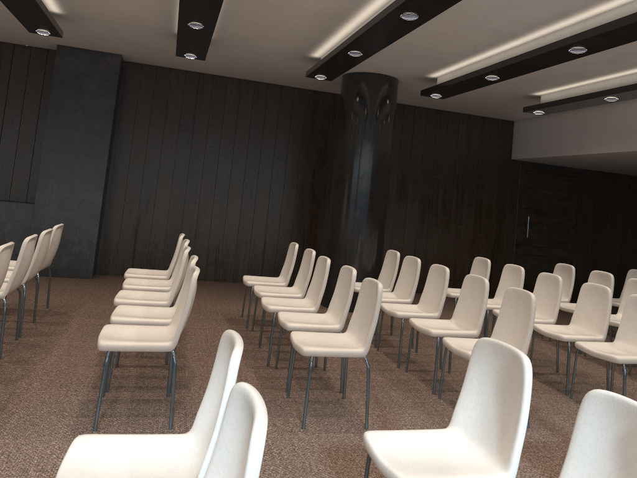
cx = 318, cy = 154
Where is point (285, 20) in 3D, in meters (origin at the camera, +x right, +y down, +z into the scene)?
(-0.33, -1.35, 5.46)

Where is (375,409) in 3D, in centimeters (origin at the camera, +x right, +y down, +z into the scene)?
(40, 177, 379)

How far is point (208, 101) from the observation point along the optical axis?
8.41 meters

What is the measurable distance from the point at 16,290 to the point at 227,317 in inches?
99.6

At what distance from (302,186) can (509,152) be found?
3876 mm

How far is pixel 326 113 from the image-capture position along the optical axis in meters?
8.91

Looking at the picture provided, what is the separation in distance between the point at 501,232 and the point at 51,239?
7.32 m

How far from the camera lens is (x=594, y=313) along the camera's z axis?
4.95 meters

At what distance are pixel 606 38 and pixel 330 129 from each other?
5.04 meters

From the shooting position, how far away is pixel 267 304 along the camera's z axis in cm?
474

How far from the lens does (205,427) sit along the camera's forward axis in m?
2.01

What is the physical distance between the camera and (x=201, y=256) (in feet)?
27.1

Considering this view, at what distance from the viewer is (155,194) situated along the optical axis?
816 cm

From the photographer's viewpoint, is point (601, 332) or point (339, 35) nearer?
point (601, 332)

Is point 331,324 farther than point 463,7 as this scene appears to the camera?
No

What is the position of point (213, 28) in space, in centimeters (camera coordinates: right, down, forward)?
(-100, -120, 519)

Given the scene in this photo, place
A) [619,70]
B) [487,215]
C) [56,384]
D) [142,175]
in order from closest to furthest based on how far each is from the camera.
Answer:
1. [56,384]
2. [619,70]
3. [142,175]
4. [487,215]

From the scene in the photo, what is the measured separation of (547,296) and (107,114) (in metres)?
6.03

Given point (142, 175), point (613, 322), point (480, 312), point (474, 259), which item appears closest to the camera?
point (480, 312)

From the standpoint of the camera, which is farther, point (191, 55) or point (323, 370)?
point (191, 55)

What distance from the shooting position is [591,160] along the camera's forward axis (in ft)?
28.6

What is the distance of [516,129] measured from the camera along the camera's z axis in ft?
32.0

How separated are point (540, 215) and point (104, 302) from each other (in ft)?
24.7
